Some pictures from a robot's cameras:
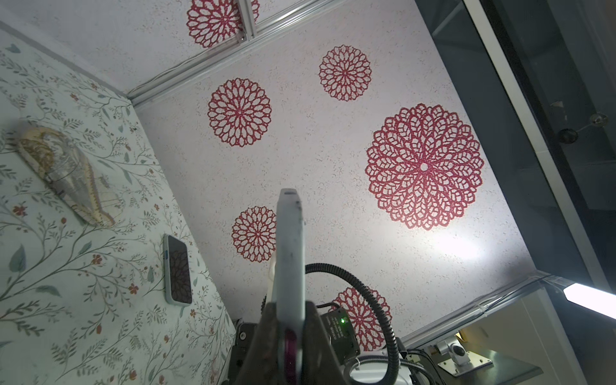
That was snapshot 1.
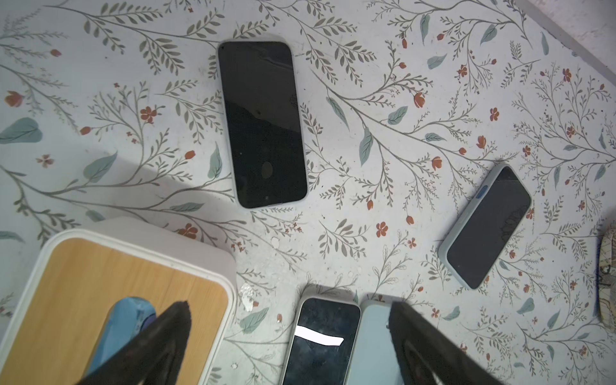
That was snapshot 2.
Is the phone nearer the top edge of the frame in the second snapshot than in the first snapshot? yes
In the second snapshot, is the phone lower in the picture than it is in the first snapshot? no
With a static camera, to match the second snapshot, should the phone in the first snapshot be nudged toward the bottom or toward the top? toward the top
